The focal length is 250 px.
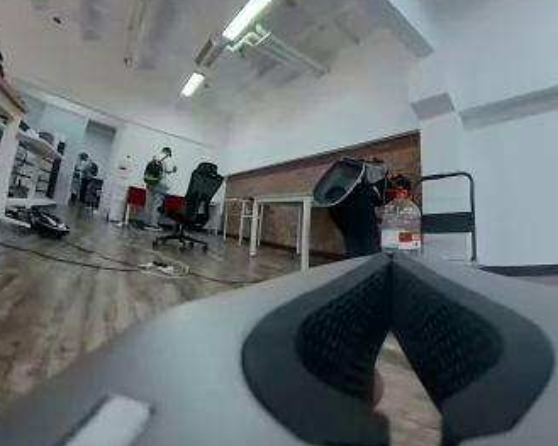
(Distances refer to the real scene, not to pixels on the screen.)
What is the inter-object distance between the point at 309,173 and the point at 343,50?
7420 millimetres

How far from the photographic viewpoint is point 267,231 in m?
17.66

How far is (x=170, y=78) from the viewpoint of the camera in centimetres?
2127.1

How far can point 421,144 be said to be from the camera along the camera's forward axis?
7.79m

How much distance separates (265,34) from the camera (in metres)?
11.31

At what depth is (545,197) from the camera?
4.66 m

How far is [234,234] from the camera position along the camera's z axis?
21049mm

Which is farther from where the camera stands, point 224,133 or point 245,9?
point 224,133

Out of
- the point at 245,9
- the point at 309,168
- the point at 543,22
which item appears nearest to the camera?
the point at 543,22

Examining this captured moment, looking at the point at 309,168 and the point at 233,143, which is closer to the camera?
the point at 309,168

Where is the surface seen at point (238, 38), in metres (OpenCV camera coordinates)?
(-3.043, -9.666, 12.492)

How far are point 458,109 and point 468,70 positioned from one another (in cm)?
152.5

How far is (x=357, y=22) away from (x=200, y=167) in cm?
1062.8

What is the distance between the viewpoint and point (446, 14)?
20.345 ft

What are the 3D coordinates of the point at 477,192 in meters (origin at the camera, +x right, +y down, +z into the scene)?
(6.033, -0.592, 6.452)

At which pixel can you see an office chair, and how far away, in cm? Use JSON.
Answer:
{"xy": [197, 200], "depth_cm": 1336.9}

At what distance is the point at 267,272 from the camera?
9.50 metres

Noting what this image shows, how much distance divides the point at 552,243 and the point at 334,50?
14.38m
